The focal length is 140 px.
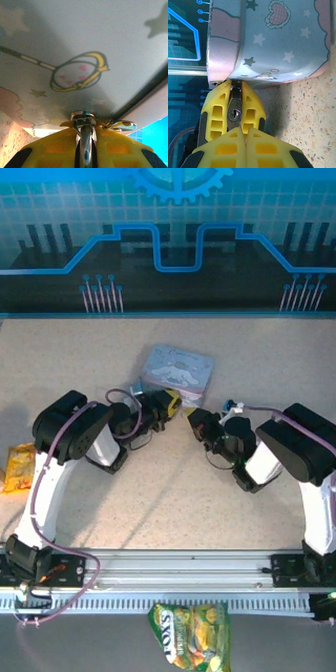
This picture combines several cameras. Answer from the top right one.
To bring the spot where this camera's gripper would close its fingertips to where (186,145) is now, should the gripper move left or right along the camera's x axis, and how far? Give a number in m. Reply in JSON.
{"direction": "left", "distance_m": 0.069}

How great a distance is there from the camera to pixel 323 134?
0.098 metres

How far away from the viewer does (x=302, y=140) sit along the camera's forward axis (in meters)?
0.118

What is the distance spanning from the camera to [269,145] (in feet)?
0.237

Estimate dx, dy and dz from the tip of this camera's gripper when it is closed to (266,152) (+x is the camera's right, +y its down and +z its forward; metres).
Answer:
(0.011, 0.002, -0.019)

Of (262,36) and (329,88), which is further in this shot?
(329,88)

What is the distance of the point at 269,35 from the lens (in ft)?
0.249

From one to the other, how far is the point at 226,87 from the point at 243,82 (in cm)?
1.6

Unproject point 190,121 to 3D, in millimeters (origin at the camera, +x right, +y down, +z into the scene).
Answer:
(-309, 189, 668)

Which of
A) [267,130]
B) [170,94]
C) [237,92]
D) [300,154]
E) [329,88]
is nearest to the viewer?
[300,154]

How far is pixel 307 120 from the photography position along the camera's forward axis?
11.5cm

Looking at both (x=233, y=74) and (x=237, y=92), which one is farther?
(x=237, y=92)

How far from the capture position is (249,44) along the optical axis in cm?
7.3

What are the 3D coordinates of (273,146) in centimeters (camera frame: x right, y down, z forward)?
(1.1, 3.3, 7.2)

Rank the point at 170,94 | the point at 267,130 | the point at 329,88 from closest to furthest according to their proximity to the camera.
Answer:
the point at 329,88, the point at 267,130, the point at 170,94

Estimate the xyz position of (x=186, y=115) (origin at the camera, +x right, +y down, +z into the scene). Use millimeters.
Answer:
(-330, 159, 675)

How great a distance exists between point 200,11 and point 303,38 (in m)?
0.482

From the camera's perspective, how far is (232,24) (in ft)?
0.222

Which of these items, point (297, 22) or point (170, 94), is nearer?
point (297, 22)

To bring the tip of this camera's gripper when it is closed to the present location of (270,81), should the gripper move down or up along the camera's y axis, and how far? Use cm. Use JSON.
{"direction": "up", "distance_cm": 3.8}

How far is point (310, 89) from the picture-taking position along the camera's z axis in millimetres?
112

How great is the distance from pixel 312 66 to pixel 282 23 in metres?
0.031

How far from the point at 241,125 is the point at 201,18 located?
0.481 metres

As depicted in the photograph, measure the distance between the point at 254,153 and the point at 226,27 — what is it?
0.061 meters

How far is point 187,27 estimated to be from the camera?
1.683ft

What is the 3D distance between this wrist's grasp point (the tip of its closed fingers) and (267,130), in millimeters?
106

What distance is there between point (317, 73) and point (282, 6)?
0.048 meters
